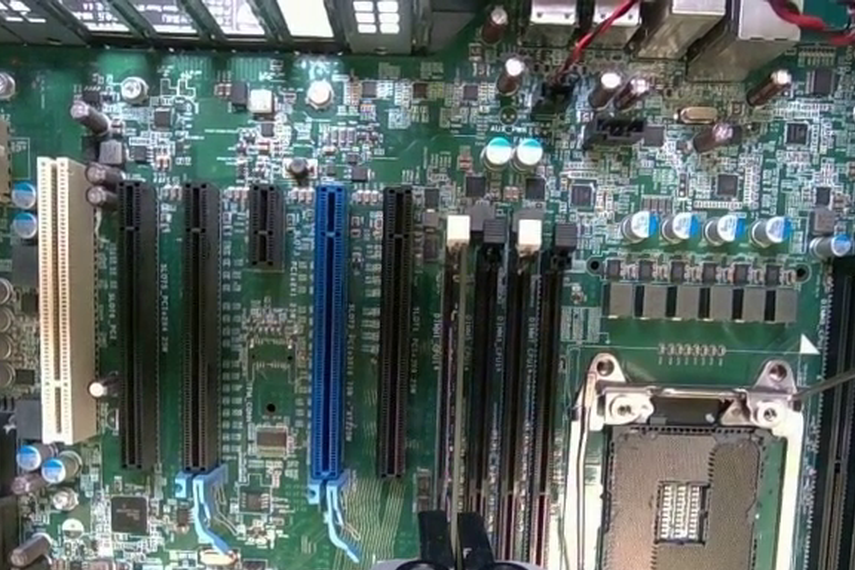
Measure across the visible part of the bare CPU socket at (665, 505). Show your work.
Physical size ≈ 4.9 cm
Endpoints: (607, 498), (753, 516)
Apparent size = √((753 - 607)² + (516 - 498)²) = 147 px
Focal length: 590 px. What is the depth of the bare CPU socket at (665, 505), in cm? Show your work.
Distance from the camera = focal length · physical size / apparent size = 590 · 4.9 / 147 = 19.7 cm
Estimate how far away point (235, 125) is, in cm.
18.3
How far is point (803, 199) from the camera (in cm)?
18.3
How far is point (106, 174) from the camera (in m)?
0.175
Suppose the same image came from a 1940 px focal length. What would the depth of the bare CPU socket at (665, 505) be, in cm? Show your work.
Distance from the camera = focal length · physical size / apparent size = 1940 · 4.9 / 147 = 64.7 cm
